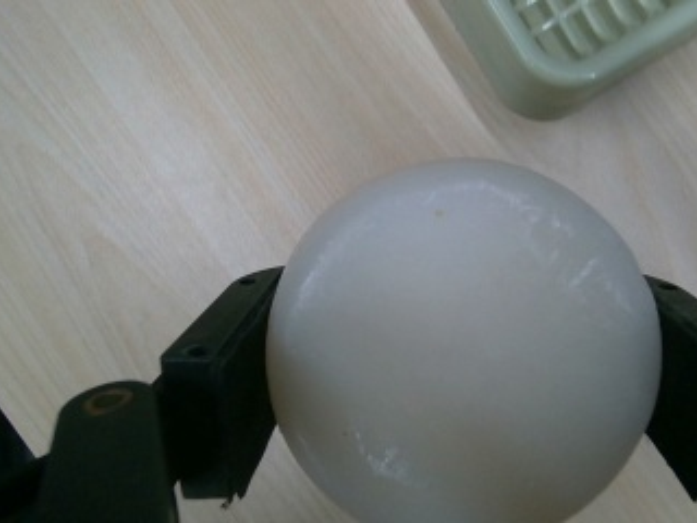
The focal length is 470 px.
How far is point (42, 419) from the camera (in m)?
0.181
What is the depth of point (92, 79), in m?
0.174
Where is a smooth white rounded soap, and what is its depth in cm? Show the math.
Position in the image: (465, 323)
Endpoints: (268, 341), (658, 341)
Size in pixels = 658 − 268 = 390 px
Physical size ≈ 6.3 cm
Distance from the camera = focal length × physical size / size in pixels = 470 × 6.3 / 390 = 7.6 cm
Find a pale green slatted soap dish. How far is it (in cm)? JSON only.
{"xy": [554, 49], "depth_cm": 14.3}
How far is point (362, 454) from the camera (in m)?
0.074
